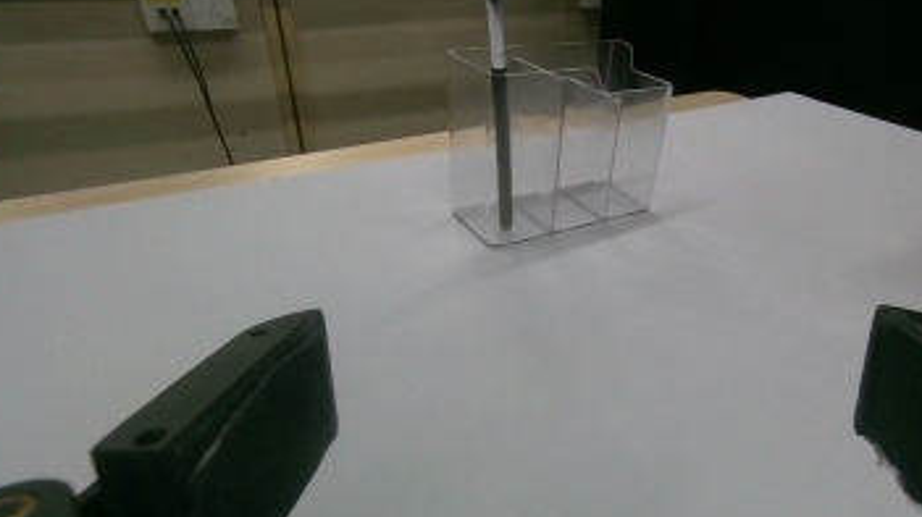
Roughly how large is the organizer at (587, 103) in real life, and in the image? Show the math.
True size: about 13.1 cm
Opposite edges: (449, 148), (659, 137)
Apparent size = sqrt((659 - 449)^2 + (148 - 137)^2) = 210 px
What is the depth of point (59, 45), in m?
1.056
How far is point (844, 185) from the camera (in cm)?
45.7
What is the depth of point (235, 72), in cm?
125.6
